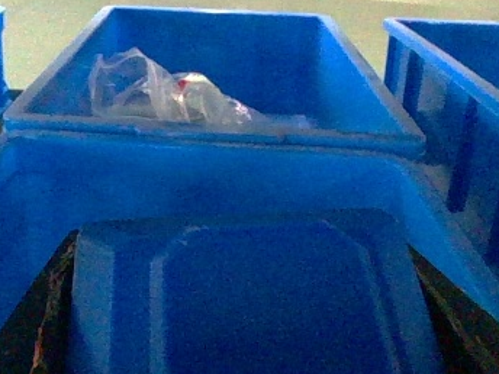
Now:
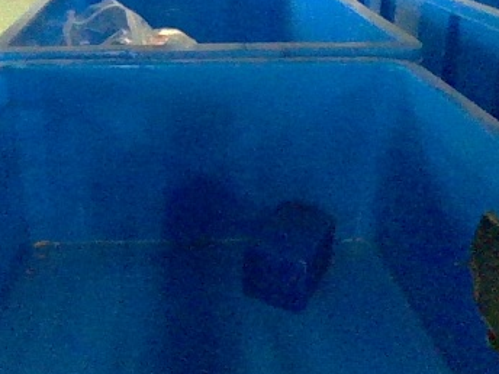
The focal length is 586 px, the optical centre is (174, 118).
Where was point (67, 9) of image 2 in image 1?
[96, 52]
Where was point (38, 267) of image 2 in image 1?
hidden
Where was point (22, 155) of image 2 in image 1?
[29, 218]
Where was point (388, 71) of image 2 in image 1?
[385, 169]
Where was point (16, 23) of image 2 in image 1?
[38, 82]
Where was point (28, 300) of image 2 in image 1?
hidden
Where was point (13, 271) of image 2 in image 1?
hidden
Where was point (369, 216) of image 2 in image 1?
hidden
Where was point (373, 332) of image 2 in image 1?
out of view
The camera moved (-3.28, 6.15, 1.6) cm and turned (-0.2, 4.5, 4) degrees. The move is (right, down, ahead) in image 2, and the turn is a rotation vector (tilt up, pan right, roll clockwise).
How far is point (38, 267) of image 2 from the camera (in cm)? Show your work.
In image 1: hidden, so can't triangulate
Depth ≈ 45.9 cm
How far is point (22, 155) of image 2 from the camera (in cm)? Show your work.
In image 1: (29, 218)
Lens distortion: small
Corrected for the turn = (29, 218) rotated by (0.2, -4.5, -4) degrees = (-13, 230)
Shift in y = 230 − 155 = 75 px
Pixels from centre = 230 − 118 = 112 px
Depth = (focal length × move down − pixels from centre × move ahead) / shift = (586 × 6.15 − 112 × 1.6) / 75 = (3603.9 − 179.2) / 75 = 3424.7 / 75 = 45.7 cm
